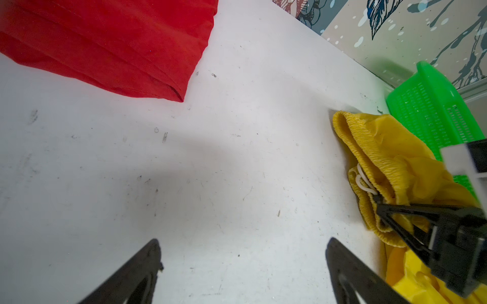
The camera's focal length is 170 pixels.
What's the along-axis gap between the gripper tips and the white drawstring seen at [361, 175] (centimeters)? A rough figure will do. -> around 17 cm
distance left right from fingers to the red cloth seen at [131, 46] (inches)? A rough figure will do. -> 4 in left
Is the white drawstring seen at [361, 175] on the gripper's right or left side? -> right
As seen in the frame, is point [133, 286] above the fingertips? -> no
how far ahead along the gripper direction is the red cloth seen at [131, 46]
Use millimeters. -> around 123 mm
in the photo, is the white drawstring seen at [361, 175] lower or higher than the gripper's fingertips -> higher
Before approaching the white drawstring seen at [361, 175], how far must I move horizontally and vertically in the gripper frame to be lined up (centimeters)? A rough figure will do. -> 20 cm right, 8 cm down
